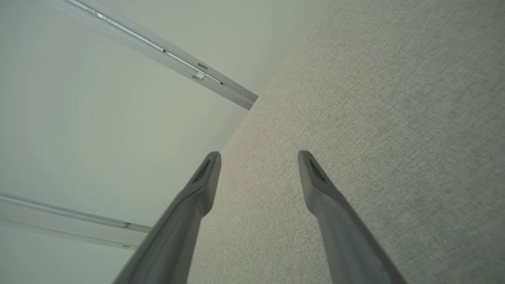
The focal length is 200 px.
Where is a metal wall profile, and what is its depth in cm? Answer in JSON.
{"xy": [88, 11], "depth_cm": 55.5}
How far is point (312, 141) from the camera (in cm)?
23.3
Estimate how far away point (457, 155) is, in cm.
12.3
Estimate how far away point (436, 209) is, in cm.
12.3
